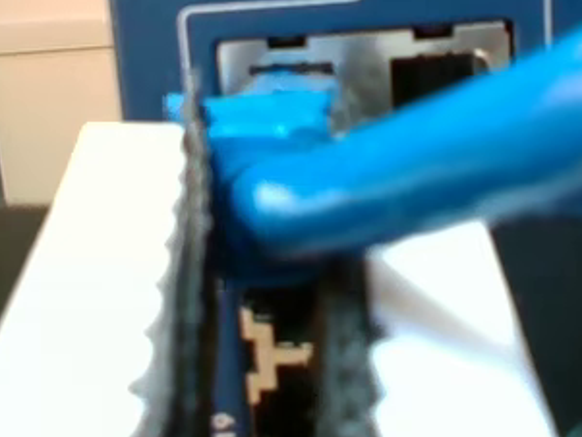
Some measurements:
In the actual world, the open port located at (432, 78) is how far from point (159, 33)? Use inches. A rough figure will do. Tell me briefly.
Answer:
distance from the open port located at (432, 78) to point (159, 33) is roughly 1 in
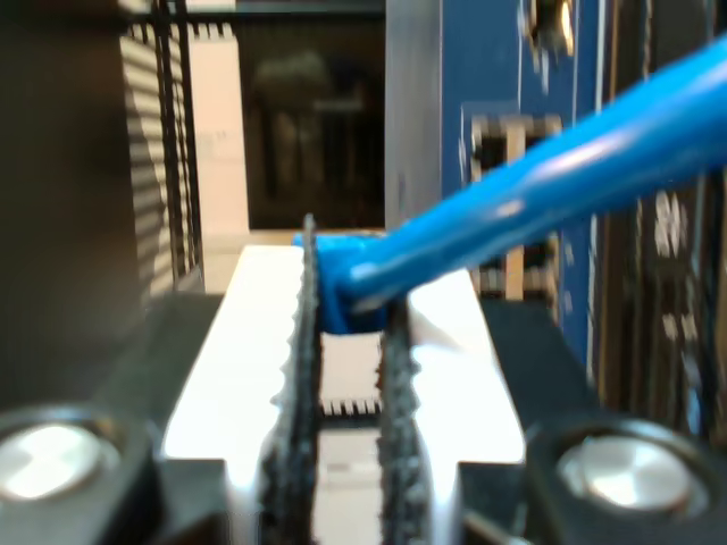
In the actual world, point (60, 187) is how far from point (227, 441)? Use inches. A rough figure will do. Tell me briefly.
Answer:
distance from point (60, 187) to point (227, 441) is roughly 11 in
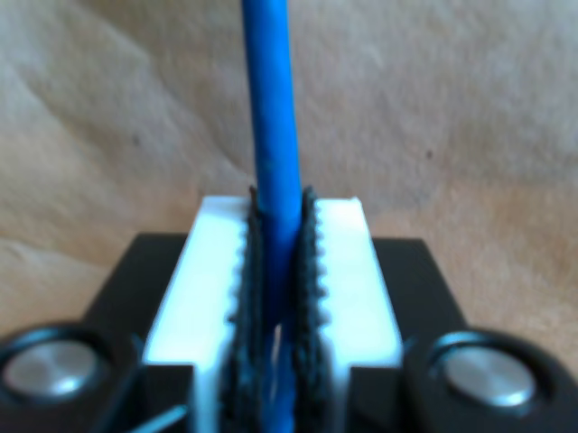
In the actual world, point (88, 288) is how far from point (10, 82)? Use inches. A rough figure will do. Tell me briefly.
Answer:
distance from point (88, 288) to point (10, 82) is roughly 2 in
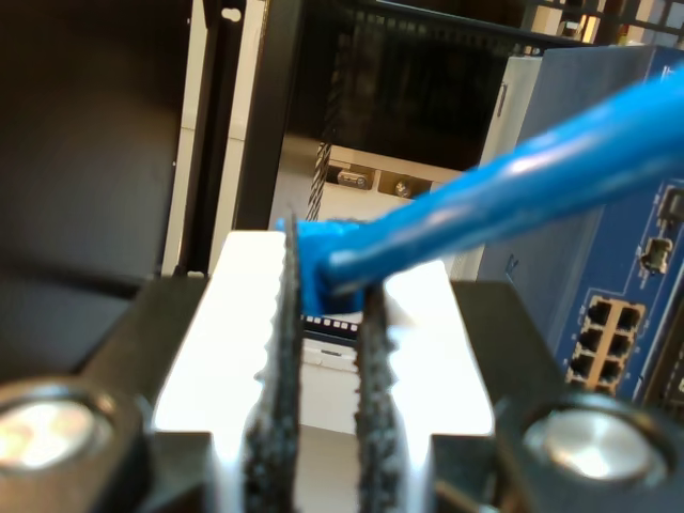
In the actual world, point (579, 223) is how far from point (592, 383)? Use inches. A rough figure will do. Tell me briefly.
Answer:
distance from point (579, 223) to point (592, 383) is roughly 3 in
